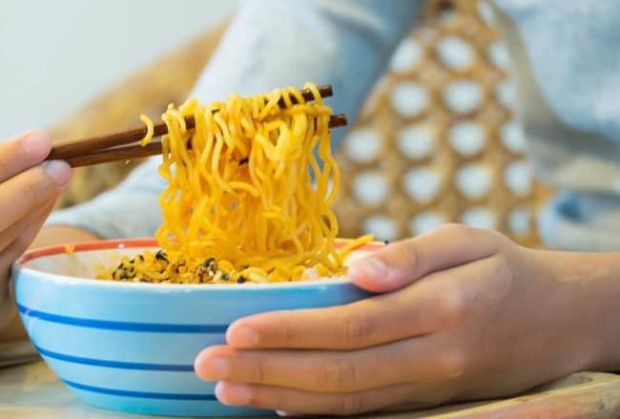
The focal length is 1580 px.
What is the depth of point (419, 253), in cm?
61.5
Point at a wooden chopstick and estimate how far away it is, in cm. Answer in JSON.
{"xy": [138, 133], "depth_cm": 68.7}
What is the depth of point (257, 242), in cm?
72.0
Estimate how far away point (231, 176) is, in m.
0.716
